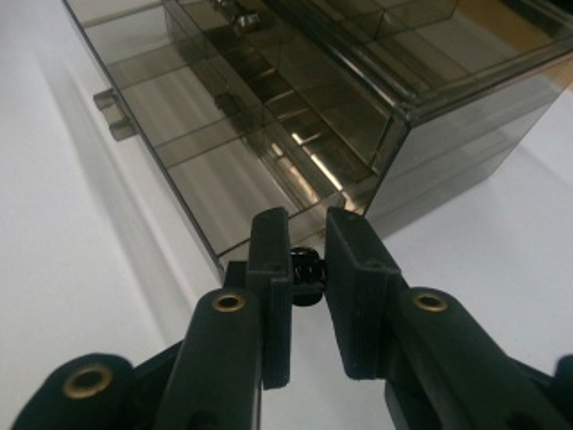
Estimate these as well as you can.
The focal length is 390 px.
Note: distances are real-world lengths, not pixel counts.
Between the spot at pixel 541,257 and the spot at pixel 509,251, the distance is 0.02 m.
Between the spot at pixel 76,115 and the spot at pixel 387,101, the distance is 0.22 m.
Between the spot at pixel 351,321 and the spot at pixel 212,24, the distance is 0.22 m.
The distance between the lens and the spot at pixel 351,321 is 0.08 m.
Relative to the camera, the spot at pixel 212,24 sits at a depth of 0.24 m.
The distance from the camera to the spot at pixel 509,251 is 0.24 m.
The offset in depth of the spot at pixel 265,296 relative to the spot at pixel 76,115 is -0.19 m.
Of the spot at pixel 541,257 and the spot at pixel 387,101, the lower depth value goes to the spot at pixel 387,101.
